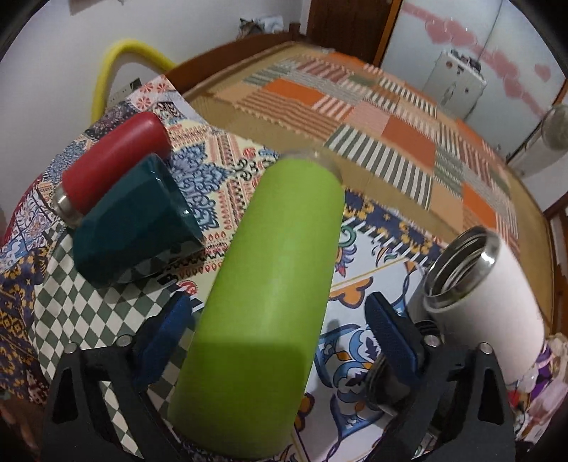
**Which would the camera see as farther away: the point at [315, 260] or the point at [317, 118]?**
the point at [317, 118]

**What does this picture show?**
A gripper with two dark fingers reaches over several cup-like containers in red, dark teal, lime green and white, set on colourful patterned fabric.

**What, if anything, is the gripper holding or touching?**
The gripper's fingers are on either side of a tall lime green cup, but it isn't clear whether they are touching it.

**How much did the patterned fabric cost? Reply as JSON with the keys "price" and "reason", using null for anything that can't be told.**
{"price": null, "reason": "The photo does not show what the fabric cost."}

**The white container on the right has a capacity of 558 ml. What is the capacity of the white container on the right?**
The white container on the right has a capacity of 558 ml.

